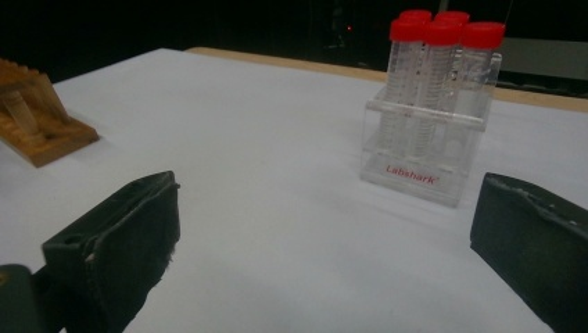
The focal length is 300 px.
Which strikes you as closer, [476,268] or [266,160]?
[476,268]

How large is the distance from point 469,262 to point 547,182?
12.3cm

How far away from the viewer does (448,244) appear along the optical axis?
204 mm

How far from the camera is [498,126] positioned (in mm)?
323

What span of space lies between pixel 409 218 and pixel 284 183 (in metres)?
0.106

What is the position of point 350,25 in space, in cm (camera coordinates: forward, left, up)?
(202.1, -38.2, 94.3)

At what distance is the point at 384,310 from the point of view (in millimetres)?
171

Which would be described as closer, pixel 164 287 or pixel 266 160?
pixel 164 287

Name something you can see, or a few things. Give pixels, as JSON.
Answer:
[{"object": "clear rack", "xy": [431, 147]}]

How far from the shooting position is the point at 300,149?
31.0 centimetres

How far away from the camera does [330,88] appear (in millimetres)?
434

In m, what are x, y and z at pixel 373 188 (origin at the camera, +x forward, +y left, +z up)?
(0.256, -0.068, -0.019)

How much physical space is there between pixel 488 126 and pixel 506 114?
0.141ft

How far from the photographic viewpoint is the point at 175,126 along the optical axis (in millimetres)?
368

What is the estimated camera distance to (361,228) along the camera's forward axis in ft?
0.723

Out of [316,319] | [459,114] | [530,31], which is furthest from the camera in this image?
[530,31]

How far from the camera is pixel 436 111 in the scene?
0.204 metres

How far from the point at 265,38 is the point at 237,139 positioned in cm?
142.8
